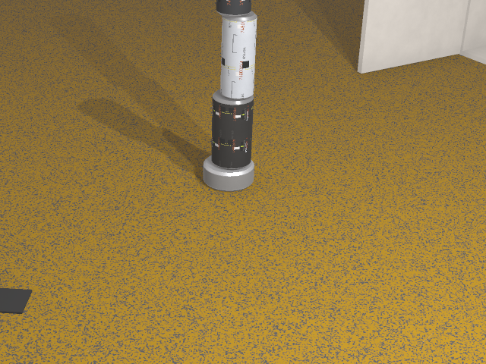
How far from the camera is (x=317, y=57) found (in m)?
1.989

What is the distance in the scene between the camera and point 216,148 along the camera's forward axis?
1379 mm

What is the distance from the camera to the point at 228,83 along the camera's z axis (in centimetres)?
132.3

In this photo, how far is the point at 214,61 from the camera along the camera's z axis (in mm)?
1938

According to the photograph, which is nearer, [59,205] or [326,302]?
[326,302]

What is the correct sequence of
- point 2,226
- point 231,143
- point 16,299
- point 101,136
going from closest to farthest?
point 16,299 < point 2,226 < point 231,143 < point 101,136

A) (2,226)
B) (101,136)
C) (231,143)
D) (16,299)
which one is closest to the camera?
(16,299)

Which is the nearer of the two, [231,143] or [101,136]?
[231,143]

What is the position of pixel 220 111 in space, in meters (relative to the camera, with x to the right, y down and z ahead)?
(-0.035, -0.112, 1.343)

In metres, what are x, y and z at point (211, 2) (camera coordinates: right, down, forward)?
(-0.087, -0.497, 2.353)

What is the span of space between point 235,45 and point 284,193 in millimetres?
264

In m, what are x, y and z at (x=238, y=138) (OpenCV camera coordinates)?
(-0.008, -0.070, 1.361)

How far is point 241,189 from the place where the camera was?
1.398m

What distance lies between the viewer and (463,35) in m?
2.015

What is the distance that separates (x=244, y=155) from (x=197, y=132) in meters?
0.239

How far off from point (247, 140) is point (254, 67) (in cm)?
12.2

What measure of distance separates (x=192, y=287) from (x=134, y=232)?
16.8 centimetres

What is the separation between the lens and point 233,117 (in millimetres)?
1342

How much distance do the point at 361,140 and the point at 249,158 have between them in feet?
0.946

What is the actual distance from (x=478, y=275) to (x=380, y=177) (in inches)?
12.18

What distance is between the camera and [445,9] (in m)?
1.948

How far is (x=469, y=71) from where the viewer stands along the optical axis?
1.938m

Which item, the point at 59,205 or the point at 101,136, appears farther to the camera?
the point at 101,136
